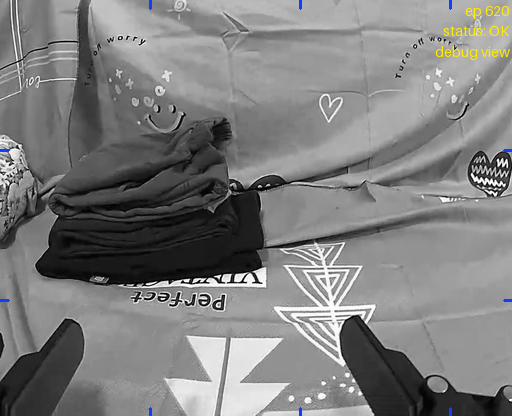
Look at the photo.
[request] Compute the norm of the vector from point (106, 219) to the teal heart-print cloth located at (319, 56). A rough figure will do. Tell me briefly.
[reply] About 17 in apart.
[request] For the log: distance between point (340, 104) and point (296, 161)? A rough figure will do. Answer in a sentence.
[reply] It comes to 5 in.
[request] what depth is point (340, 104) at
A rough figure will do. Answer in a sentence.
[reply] The depth is 20 in.
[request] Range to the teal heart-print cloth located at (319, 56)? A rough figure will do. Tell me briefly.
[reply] Maybe 19 in.
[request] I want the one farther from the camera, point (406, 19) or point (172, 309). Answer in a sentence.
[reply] That would be point (406, 19).
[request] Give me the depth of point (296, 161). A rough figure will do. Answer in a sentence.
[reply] It's 22 in away.
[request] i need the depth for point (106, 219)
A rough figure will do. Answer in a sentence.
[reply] It's about 13 in away.
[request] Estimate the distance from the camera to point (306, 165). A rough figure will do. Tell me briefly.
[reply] Estimated at 22 in.
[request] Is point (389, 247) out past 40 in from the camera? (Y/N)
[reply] N.
